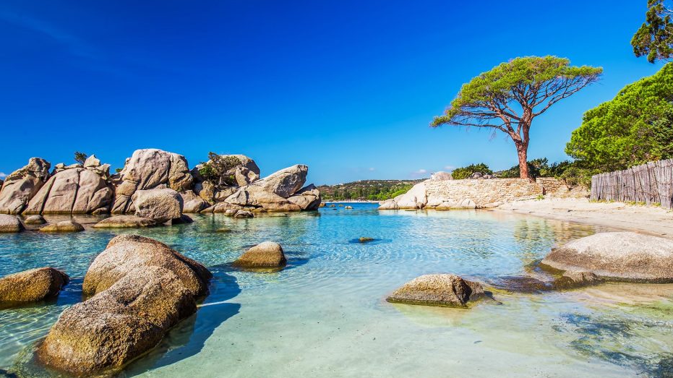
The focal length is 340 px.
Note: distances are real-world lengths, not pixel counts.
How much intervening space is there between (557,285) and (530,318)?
2277 mm

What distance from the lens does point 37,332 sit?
4745 millimetres

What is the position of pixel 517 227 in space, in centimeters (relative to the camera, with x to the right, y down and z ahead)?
(951, 202, 1828)

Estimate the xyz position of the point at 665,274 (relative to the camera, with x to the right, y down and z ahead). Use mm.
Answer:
(6509, 1694, 7005)

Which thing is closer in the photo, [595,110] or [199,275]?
[199,275]

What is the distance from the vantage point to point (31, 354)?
397 cm

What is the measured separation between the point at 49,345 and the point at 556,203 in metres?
34.0

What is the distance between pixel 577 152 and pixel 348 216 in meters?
24.6

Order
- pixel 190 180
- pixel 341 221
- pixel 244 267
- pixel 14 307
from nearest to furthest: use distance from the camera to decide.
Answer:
pixel 14 307, pixel 244 267, pixel 341 221, pixel 190 180

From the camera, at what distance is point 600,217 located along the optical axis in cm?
1896

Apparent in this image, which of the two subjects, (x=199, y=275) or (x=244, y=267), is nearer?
(x=199, y=275)

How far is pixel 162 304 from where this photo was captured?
4.88 meters

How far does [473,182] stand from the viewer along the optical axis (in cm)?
3891

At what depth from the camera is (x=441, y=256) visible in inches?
419

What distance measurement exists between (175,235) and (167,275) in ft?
41.6

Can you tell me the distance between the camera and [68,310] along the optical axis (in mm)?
4029

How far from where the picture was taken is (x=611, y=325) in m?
4.80

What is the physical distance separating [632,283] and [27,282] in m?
11.7

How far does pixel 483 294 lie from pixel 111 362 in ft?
19.0

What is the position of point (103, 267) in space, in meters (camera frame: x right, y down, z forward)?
(-4.85, 1.64, 6.85)

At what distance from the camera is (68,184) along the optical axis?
3460cm

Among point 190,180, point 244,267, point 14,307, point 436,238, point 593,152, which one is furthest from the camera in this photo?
point 190,180

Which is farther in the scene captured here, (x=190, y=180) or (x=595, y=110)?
(x=190, y=180)
